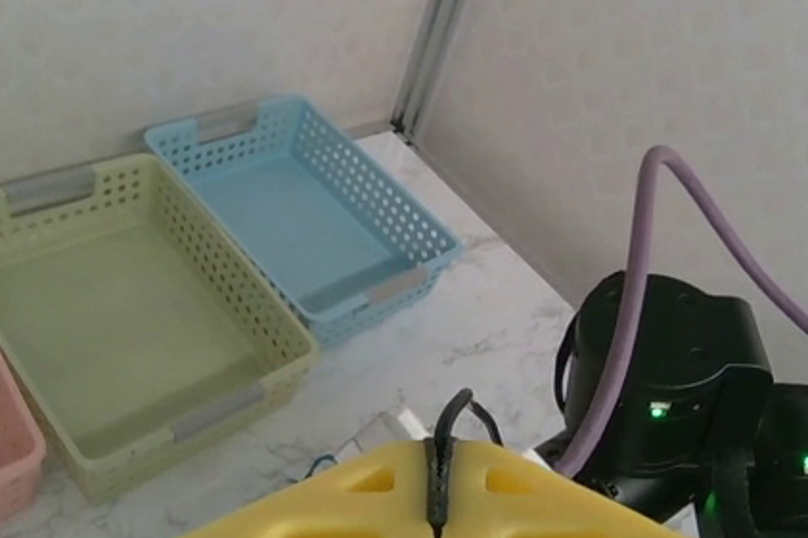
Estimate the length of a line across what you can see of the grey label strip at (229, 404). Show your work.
Physical size ≈ 7.7 cm
Edge pixels: (172, 434), (263, 388)
Size in pixels = sqrt((263 - 172)^2 + (434 - 388)^2) = 102 px
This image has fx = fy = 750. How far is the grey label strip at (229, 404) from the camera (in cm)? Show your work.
Distance = focal length * physical size / size in pixels = 750 * 7.7 / 102 = 56.6 cm
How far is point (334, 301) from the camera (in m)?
0.792
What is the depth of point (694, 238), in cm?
83.2
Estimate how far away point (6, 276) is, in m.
0.691
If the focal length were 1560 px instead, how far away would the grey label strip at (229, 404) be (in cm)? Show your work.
Distance = focal length * physical size / size in pixels = 1560 * 7.7 / 102 = 117.8 cm
